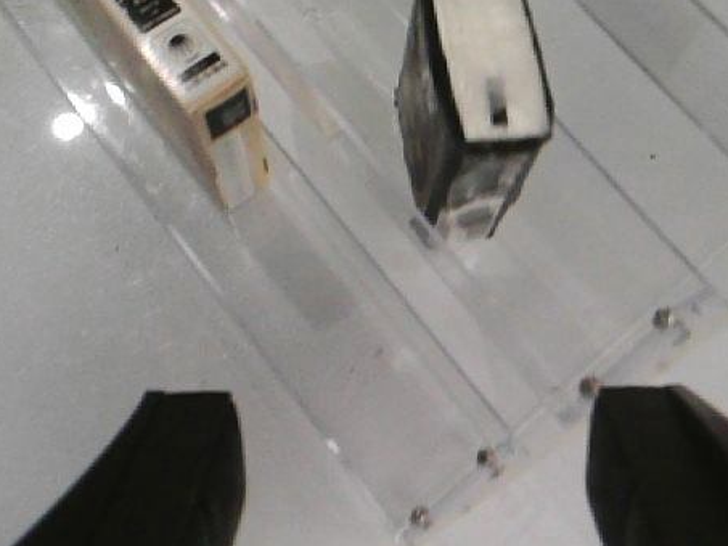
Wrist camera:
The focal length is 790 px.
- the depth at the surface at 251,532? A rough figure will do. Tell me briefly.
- I'd say 0.30 meters.
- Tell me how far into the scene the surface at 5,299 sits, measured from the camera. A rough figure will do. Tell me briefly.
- I'd say 0.32 meters.
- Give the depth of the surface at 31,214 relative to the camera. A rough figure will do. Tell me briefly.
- Around 0.33 meters.
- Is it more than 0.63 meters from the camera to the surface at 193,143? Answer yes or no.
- No
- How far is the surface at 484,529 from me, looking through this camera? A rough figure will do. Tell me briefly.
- 0.30 meters or so.
